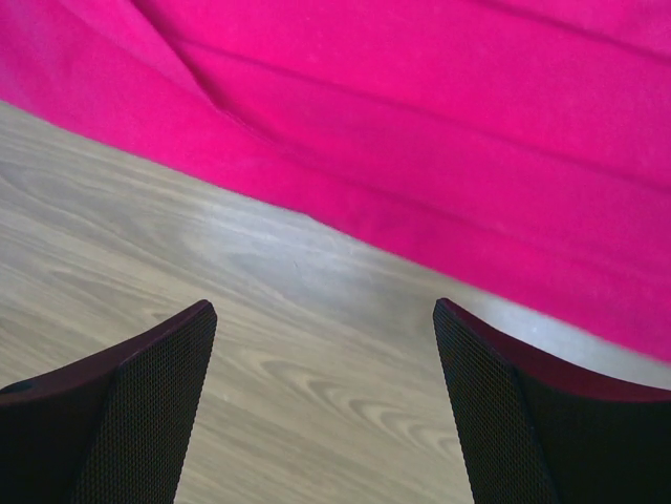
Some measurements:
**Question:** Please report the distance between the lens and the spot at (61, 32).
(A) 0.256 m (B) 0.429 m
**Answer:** (A) 0.256 m

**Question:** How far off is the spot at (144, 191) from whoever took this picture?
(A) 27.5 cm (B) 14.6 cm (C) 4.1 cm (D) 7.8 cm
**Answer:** (A) 27.5 cm

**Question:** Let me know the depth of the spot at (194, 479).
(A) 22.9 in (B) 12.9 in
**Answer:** (B) 12.9 in

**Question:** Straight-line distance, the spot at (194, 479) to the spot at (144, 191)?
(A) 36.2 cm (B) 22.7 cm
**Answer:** (B) 22.7 cm

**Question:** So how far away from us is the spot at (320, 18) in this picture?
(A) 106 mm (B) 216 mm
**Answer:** (B) 216 mm

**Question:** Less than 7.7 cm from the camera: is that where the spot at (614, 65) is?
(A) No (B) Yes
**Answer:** (A) No

